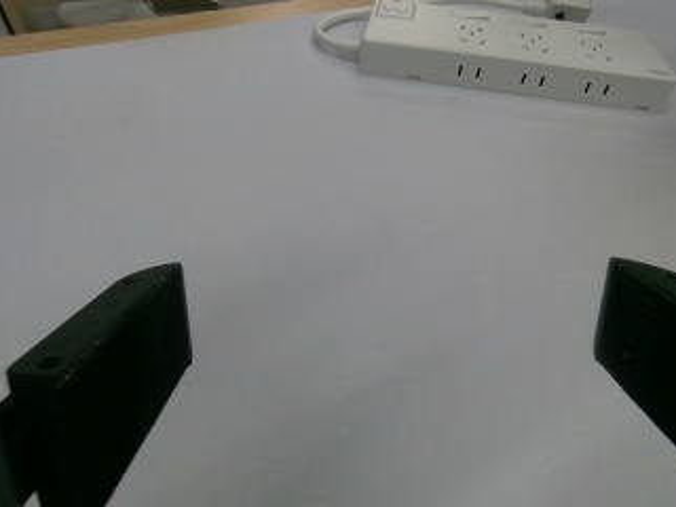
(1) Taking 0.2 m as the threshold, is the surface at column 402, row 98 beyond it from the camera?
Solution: yes
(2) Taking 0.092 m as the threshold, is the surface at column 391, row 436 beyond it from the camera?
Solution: yes
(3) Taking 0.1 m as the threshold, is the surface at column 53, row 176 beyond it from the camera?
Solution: yes
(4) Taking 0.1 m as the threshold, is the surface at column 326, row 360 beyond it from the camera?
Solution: yes
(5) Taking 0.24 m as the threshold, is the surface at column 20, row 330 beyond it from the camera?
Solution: no
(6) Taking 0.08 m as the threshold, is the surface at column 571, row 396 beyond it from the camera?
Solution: yes
